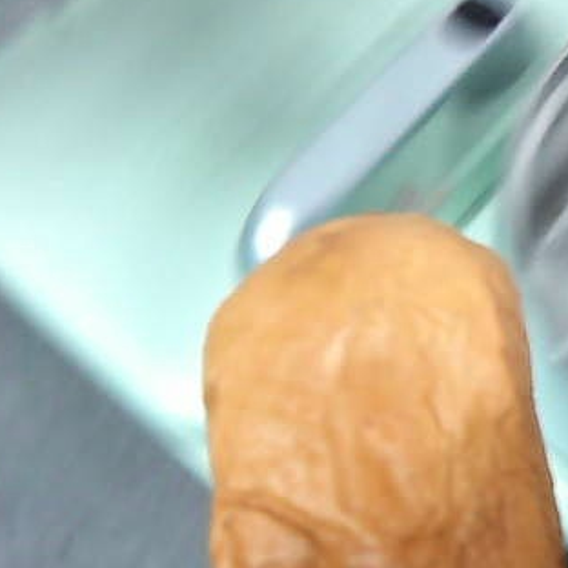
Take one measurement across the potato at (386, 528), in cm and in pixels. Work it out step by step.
Actual size ~ 4.3 cm
Edge pixels: (211, 544), (557, 514)
Apparent size = sqrt((557 - 211)**2 + (544 - 514)**2) = 347 px
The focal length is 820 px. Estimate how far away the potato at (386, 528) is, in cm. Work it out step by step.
Distance = focal length * actual size / apparent size = 820 * 4.3 / 347 = 10.2 cm
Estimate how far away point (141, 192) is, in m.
0.304
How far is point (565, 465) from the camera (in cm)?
30.4
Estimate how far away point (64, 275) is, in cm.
29.5
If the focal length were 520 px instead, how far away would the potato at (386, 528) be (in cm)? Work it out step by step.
Distance = focal length * actual size / apparent size = 520 * 4.3 / 347 = 6.4 cm
